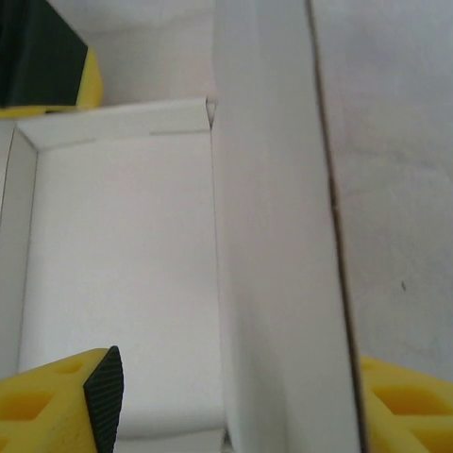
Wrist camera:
Question: From the wrist camera, does the box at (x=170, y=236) show up left or right of the gripper?
Answer: left

Question: Along the approach direction, how far must the gripper still advance to reach the box (inches)? Number only.
Answer: 5.6

